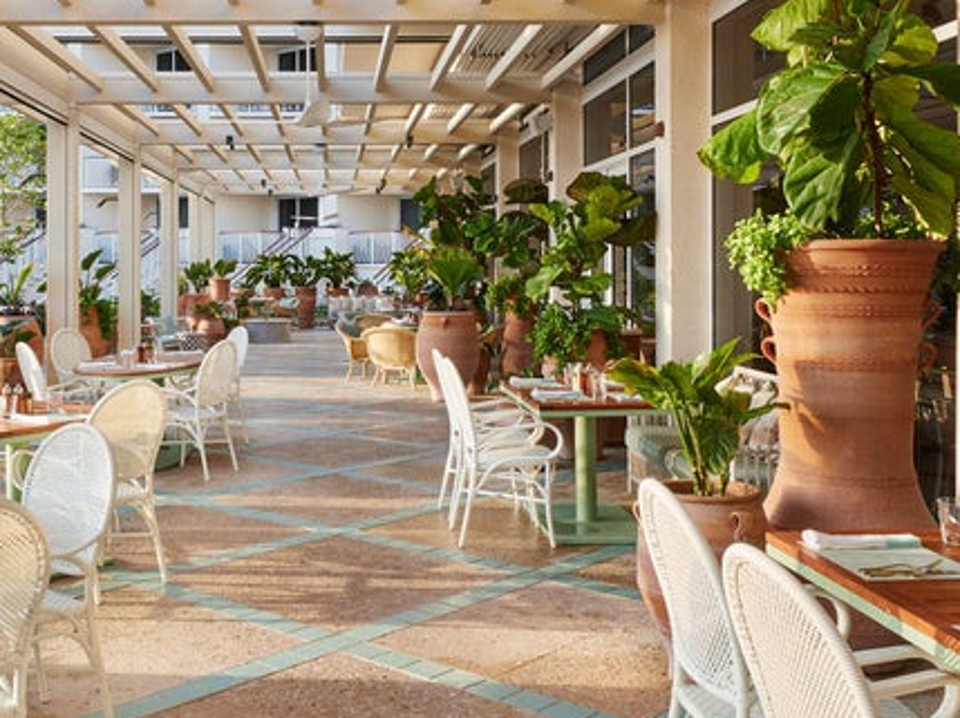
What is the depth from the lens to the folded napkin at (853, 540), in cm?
314.8
